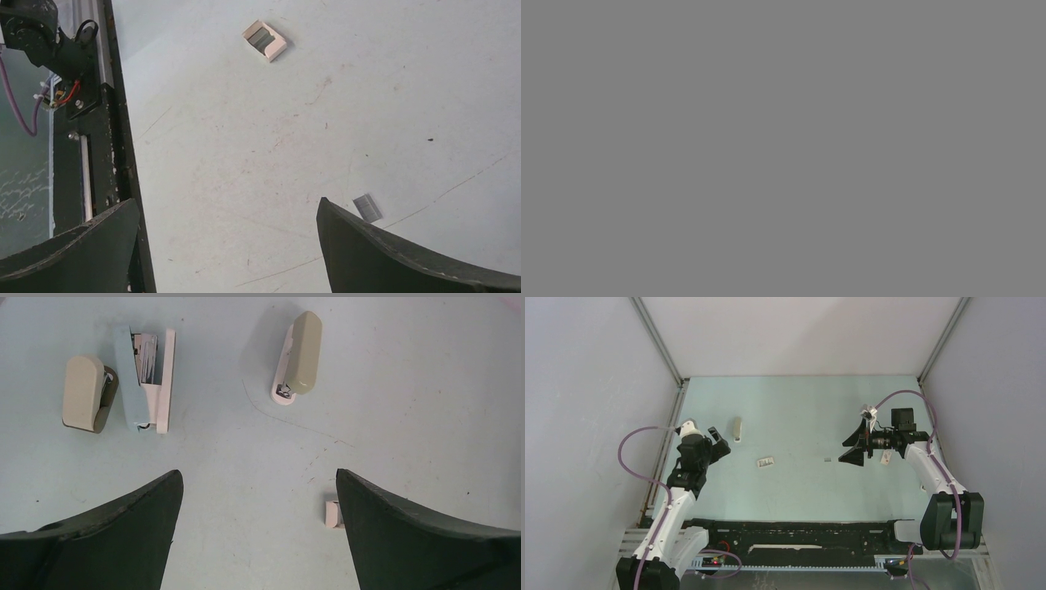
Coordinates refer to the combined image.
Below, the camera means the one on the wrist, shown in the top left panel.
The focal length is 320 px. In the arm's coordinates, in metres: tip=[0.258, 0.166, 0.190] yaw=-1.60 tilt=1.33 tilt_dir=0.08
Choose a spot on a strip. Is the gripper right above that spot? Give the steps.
Strip: pixel (367, 208)
Spot straight below the gripper: (306, 261)
Error right in the picture ≈ 0.061 m
Error up in the picture ≈ 0.044 m
Picture right, in the arm's axes = (cos(yaw), sin(yaw)) = (cos(-1.60), sin(-1.60)) = (-0.029, -1.000)
Picture up, in the arm's axes = (-sin(yaw), cos(yaw)) = (1.000, -0.029)
Move = error right · picture right + error up · picture up = 0.061 · (-0.029, -1.000) + 0.044 · (1.000, -0.029) = (0.042, -0.062) m
New position = tip + move = (0.258, 0.166) + (0.042, -0.062) = (0.300, 0.104) m
Distance to move = √(0.042² + (-0.062)²) = 0.075 m
Lined up (within 0.02 m)? 0.075 ≥ 0.02, so no
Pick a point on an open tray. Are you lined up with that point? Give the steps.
Open tray: pixel (264, 39)
Spot straight below the gripper: (306, 261)
Error right in the picture ≈ -0.024 m
Error up in the picture ≈ 0.279 m
Picture right, in the arm's axes = (cos(yaw), sin(yaw)) = (cos(-1.60), sin(-1.60)) = (-0.029, -1.000)
Picture up, in the arm's axes = (-sin(yaw), cos(yaw)) = (1.000, -0.029)
Move = error right · picture right + error up · picture up = -0.024 · (-0.029, -1.000) + 0.279 · (1.000, -0.029) = (0.280, 0.016) m
New position = tip + move = (0.258, 0.166) + (0.280, 0.016) = (0.538, 0.182) m
Distance to move = √(0.280² + 0.016²) = 0.280 m
Lined up (within 0.02 m)? 0.280 ≥ 0.02, so no
